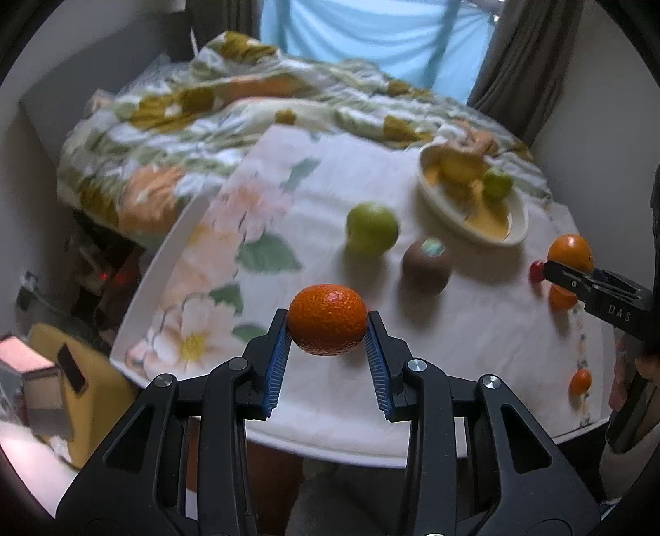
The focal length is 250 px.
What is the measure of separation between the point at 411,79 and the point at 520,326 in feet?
4.916

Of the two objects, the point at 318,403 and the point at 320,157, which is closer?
the point at 318,403

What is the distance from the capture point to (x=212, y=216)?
0.265 m

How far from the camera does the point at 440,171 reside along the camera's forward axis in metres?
0.355

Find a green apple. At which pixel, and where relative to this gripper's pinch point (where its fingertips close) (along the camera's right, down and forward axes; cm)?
(372, 227), offset (4.0, -5.8, 10.0)

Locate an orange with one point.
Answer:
(571, 253)

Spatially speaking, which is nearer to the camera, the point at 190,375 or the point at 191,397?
the point at 191,397

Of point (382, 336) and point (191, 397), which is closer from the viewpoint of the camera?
point (191, 397)

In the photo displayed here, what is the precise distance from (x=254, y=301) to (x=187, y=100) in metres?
0.859

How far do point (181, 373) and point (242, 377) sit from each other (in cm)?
15.4

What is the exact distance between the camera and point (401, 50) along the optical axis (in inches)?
42.00

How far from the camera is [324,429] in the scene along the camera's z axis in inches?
6.66

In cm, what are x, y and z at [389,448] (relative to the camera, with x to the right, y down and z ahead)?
(5.1, 16.5, 16.2)

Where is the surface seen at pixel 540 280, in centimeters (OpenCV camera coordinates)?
(29.8, 3.9, 26.2)

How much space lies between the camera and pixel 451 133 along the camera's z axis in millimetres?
703

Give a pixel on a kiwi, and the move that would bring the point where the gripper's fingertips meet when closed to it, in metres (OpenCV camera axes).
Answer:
(427, 263), offset (0.091, -0.024, 0.093)

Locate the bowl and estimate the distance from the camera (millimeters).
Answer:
(509, 230), 306 millimeters

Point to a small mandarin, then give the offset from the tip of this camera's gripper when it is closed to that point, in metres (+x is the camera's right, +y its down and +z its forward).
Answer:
[327, 320], offset (0.000, -0.008, -0.033)

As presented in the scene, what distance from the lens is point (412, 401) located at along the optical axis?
6.4 centimetres

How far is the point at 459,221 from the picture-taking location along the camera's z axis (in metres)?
0.264

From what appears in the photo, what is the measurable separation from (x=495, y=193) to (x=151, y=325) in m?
0.472

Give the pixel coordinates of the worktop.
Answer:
(331,412)

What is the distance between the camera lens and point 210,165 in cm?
57.7
